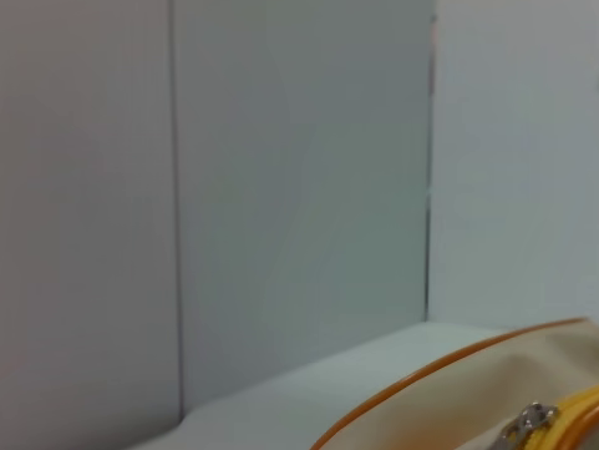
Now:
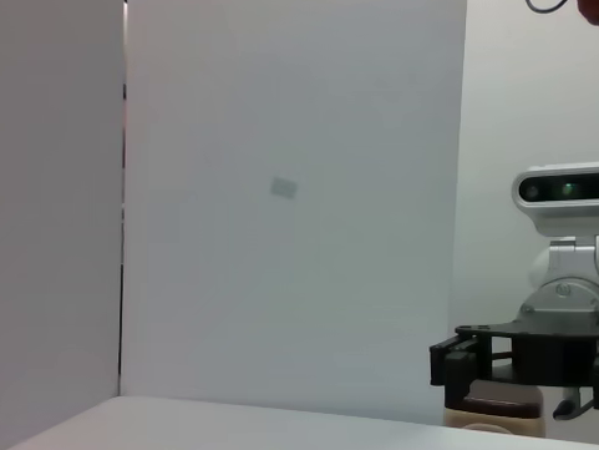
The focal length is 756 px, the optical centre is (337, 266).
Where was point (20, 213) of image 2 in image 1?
[330, 122]
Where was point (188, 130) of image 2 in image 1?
[498, 31]
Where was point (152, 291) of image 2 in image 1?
[459, 211]
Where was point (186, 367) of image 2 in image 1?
[496, 292]
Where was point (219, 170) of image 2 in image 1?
[533, 71]
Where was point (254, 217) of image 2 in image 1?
[574, 122]
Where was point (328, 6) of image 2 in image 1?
out of view
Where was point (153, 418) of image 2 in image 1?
[463, 341]
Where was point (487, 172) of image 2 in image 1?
out of view
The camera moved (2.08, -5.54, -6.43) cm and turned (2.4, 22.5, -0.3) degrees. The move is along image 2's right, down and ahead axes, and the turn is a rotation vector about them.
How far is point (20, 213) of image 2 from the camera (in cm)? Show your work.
In image 1: (330, 122)
Lens distortion: small
Corrected for the turn = (330, 122) rotated by (-2.4, -22.5, 0.3) degrees = (18, 143)
Parallax in y = 143 − 213 = -70 px
Pixels from centre = 143 − 266 = -123 px
Depth = (focal length × move down − pixels from centre × move ahead) ÷ parallax = (756 × (-5.54) − (-123) × (-6.43)) ÷ (-70) = (-4188.24 − 790.89) ÷ (-70) = -4979.13 ÷ (-70) = 71.1 cm
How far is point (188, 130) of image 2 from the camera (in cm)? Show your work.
In image 1: (498, 31)
Lens distortion: small
Corrected for the turn = (498, 31) rotated by (-2.4, -22.5, 0.3) degrees = (198, 67)
Parallax in y = 67 − 130 = -63 px
Pixels from centre = 67 − 266 = -199 px
Depth = (focal length × move down − pixels from centre × move ahead) ÷ parallax = (756 × (-5.54) − (-199) × (-6.43)) ÷ (-63) = (-4188.24 − 1279.57) ÷ (-63) = -5467.81 ÷ (-63) = 86.8 cm
